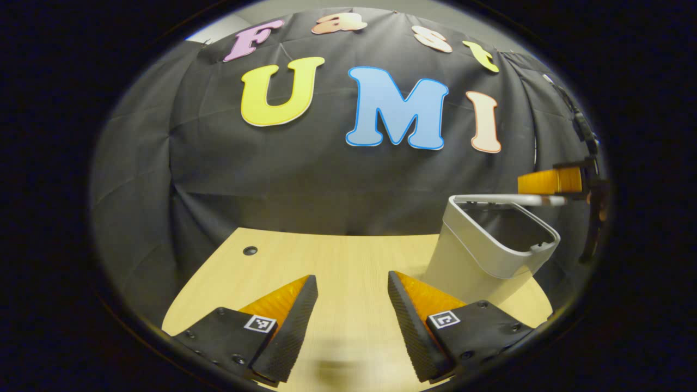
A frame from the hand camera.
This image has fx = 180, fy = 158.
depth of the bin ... 20.9 centimetres.
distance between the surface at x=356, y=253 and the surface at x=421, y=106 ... 78.8 centimetres.
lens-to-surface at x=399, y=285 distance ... 12.1 centimetres.
